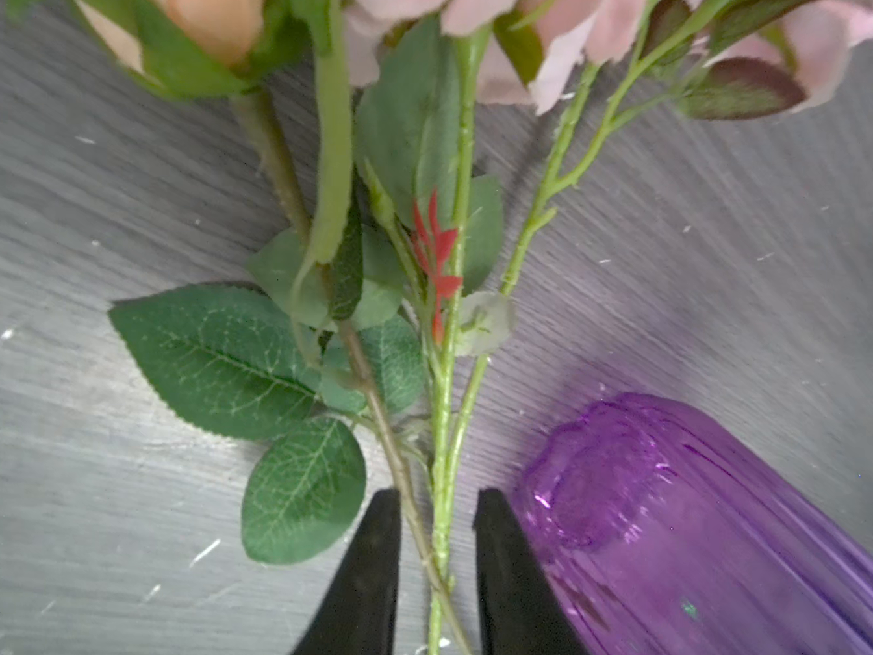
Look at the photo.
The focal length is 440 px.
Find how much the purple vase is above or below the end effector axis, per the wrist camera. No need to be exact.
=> down: 4 centimeters
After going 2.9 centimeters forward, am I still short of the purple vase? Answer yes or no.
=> no
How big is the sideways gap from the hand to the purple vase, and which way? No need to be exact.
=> right: 8 centimeters
